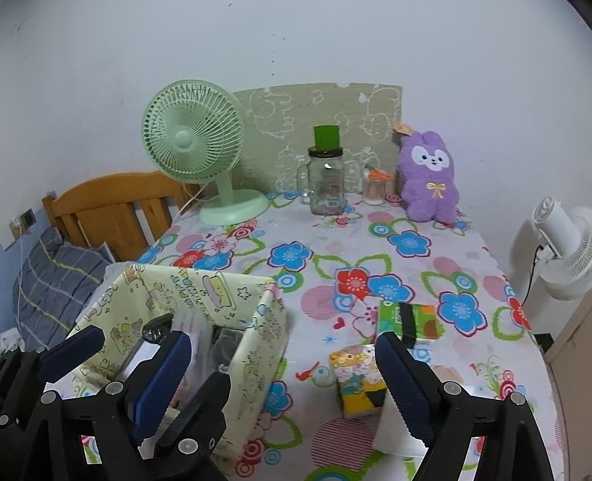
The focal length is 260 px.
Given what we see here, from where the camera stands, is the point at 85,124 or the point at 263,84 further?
the point at 85,124

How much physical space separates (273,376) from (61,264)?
1052 mm

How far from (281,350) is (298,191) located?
494 millimetres

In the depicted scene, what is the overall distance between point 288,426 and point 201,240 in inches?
16.08

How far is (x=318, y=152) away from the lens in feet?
1.596

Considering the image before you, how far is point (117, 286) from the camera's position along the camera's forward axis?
0.253 meters

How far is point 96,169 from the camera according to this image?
0.735m

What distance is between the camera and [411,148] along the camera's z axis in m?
0.515

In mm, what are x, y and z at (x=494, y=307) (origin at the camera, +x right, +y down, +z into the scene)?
(298, 90, 290)

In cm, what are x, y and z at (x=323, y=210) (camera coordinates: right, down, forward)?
(5.8, -6.3, 54.8)

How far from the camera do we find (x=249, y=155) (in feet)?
2.165

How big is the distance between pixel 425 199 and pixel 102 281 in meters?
1.019

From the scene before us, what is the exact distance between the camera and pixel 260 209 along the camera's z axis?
0.596m

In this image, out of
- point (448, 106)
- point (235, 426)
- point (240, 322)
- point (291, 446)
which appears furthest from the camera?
point (448, 106)

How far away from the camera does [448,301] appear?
12.41 inches

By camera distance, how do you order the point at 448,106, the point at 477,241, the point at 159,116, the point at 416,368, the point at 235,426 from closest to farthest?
the point at 416,368, the point at 235,426, the point at 159,116, the point at 477,241, the point at 448,106

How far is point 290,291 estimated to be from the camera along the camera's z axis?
0.364m

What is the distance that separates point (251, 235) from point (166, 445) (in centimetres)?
46.3

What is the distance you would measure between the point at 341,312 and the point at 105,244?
100.9 centimetres

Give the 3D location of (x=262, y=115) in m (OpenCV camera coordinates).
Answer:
(-0.079, -0.317, 0.596)

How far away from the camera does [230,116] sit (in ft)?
1.360

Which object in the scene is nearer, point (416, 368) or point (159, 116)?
point (416, 368)

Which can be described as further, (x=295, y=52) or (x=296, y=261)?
(x=295, y=52)
